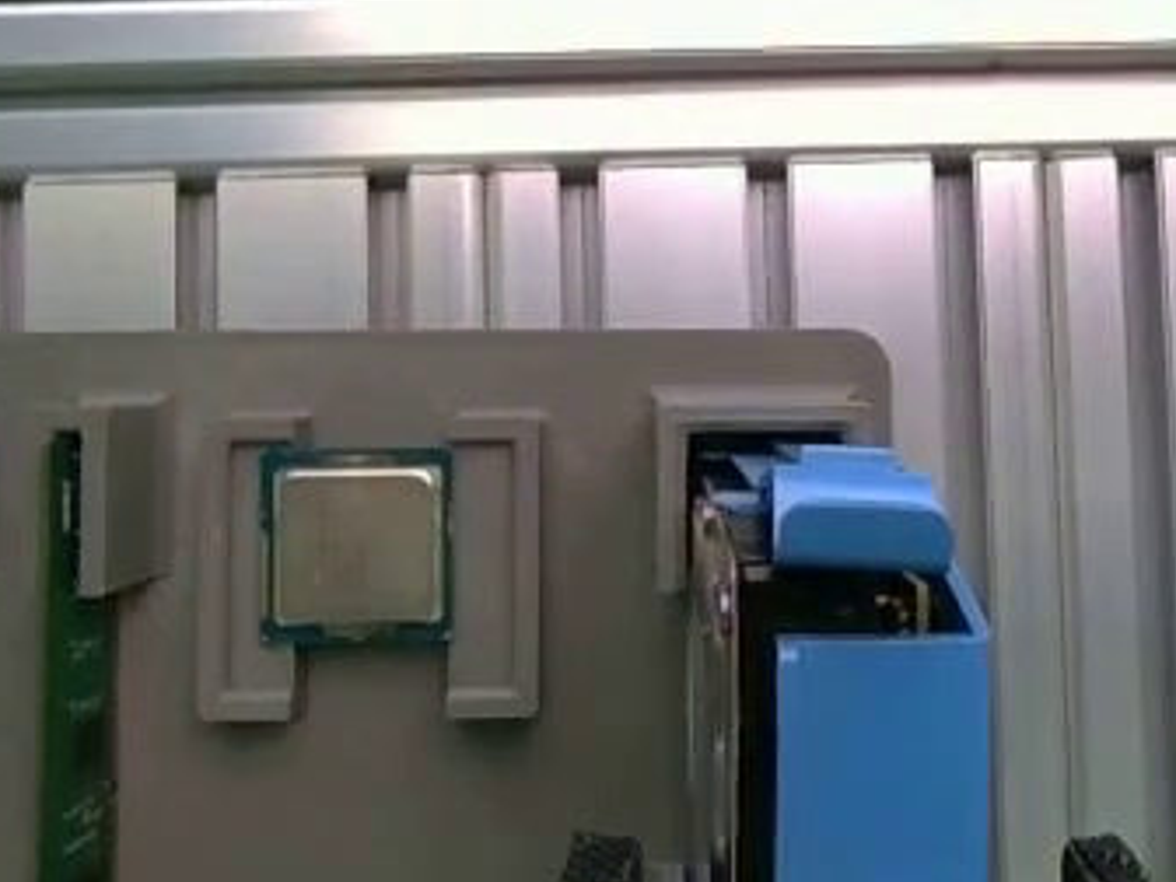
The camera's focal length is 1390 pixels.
the processor chip located at (355, 519) width (centimeters):
3.4
the processor chip located at (355, 519) camera distance (centimeters):
26.4
